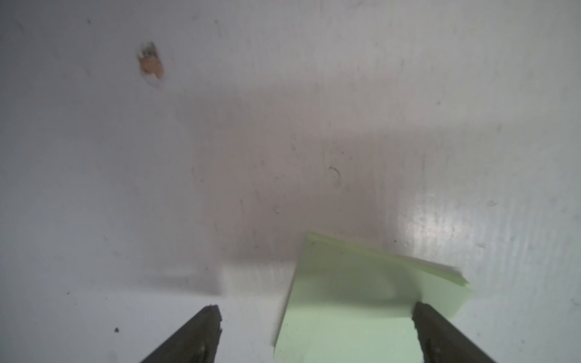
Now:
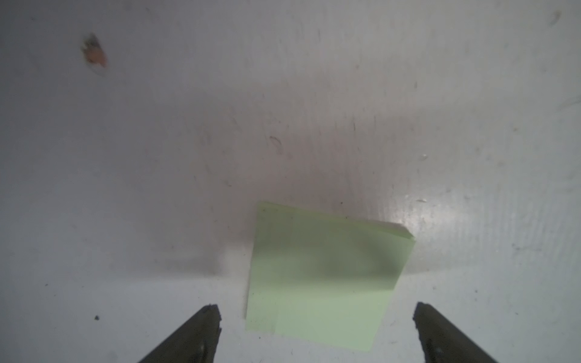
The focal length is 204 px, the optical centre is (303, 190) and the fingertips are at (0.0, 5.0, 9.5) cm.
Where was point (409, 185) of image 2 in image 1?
[472, 229]
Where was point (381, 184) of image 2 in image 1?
[441, 226]
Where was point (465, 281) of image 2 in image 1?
[513, 331]
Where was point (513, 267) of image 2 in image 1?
[567, 322]
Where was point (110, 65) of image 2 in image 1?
[166, 77]
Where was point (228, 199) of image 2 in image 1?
[275, 226]
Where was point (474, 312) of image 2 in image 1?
[517, 361]
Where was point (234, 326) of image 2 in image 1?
[259, 352]
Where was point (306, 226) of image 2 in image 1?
[355, 262]
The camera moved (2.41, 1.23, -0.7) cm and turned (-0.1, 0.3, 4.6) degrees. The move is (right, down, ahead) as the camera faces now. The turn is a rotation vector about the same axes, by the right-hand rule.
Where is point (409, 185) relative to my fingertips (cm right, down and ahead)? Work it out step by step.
In image 1: (472, 229)
Lens distortion: small
Without the rotation = (472, 229) rotated by (0.1, -0.3, -4.6) degrees = (473, 215)
Shift in x = 473 - 409 = 64 px
Pixels from centre = 473 - 303 = 170 px
Depth = (focal length · move right - pixels from centre · move ahead) / shift = (204 · 2.41 - 170 · (-0.7)) / 64 = (491.64 - (-119)) / 64 = 610.64 / 64 = 9.5 cm
Right of the camera = (x - centre x) · depth / focal length = (409 - 303) · 9.5 / 204 = 4.9 cm
Down from the camera = (y - centre y) · depth / focal length = (185 - 190) · 9.5 / 204 = -0.2 cm
From the fingertips = (right, down, depth) - fingertips = (4.9, -0.2, 9.5) - (0.0, 5.0, 9.5) = (4.9, -5.2, 0.0) cm
Is that point where the fingertips would close? no
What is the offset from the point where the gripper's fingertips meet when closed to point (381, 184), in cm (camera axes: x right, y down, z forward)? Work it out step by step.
In image 1: (441, 226)
Lens distortion: small
Without the rotation = (441, 226) rotated by (0.1, -0.3, -4.6) degrees = (442, 214)
Shift in x = 442 - 381 = 61 px
Pixels from centre = 442 - 303 = 139 px
Depth = (focal length · move right - pixels from centre · move ahead) / shift = (204 · 2.41 - 139 · (-0.7)) / 61 = (491.64 - (-97.3)) / 61 = 588.94 / 61 = 9.7 cm
Right of the camera = (x - centre x) · depth / focal length = (381 - 303) · 9.7 / 204 = 3.7 cm
Down from the camera = (y - centre y) · depth / focal length = (184 - 190) · 9.7 / 204 = -0.3 cm
From the fingertips = (right, down, depth) - fingertips = (3.7, -0.3, 9.7) - (0.0, 5.0, 9.5) = (3.7, -5.3, 0.2) cm
Is that point where the fingertips would close? no
